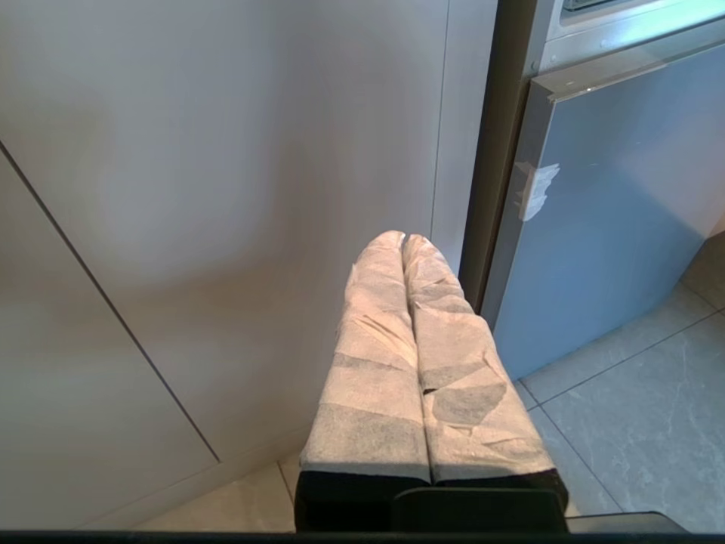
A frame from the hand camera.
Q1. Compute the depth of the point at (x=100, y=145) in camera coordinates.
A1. 46.1 centimeters

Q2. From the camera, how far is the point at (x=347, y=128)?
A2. 58.0 centimeters

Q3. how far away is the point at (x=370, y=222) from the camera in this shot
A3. 70.7 centimeters

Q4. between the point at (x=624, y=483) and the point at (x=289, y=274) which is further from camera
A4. The point at (x=624, y=483)

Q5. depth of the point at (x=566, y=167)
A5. 68.8 centimeters

